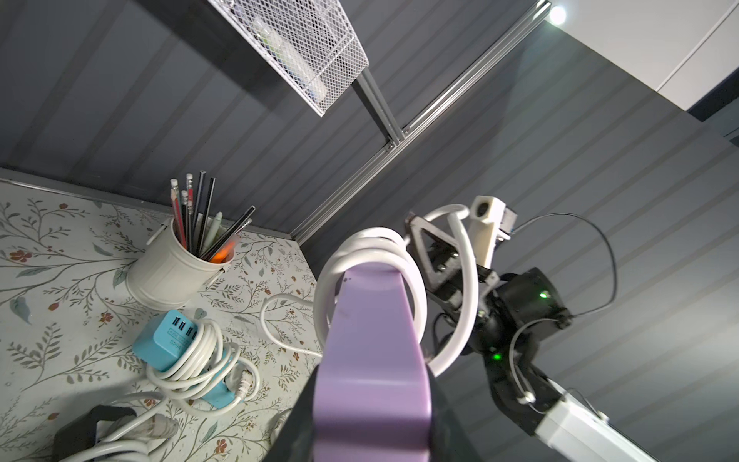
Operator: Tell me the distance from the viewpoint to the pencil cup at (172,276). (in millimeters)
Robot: 356 millimeters
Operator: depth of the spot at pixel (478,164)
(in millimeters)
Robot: 707 millimeters
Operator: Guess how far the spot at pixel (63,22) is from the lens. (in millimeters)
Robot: 290 millimeters
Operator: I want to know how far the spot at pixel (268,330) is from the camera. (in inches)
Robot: 19.8 inches
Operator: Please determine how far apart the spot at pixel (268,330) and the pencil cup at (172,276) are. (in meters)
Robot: 0.205 meters
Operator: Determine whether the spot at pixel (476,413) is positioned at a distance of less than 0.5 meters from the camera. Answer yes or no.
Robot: no
